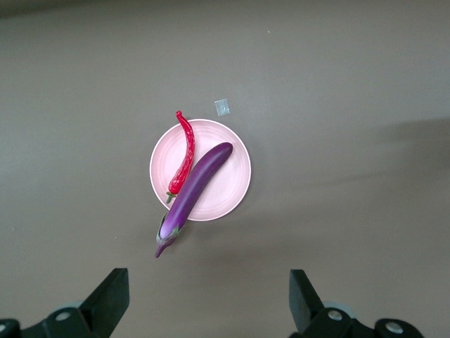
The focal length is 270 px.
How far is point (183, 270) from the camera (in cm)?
56.4
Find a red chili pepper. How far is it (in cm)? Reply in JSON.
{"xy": [177, 182], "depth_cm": 53.0}
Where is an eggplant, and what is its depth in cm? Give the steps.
Position in the image: (213, 160)
Edge pixels: (157, 244), (224, 142)
Apparent size = sqrt((224 - 157)^2 + (244 - 142)^2) = 122 px
Physical size: about 22.5 cm
Distance = focal length * physical size / apparent size = 270 * 22.5 / 122 = 49.8 cm
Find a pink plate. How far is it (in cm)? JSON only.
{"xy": [223, 193], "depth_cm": 53.8}
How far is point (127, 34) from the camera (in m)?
0.545
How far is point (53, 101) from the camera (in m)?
0.560
